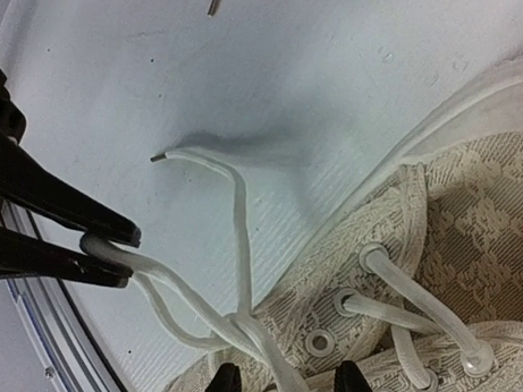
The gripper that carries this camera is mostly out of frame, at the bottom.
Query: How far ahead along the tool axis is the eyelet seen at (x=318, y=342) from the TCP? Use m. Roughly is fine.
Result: ~0.02 metres
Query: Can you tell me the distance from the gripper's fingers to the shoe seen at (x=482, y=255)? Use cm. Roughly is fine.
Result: ~7 centimetres
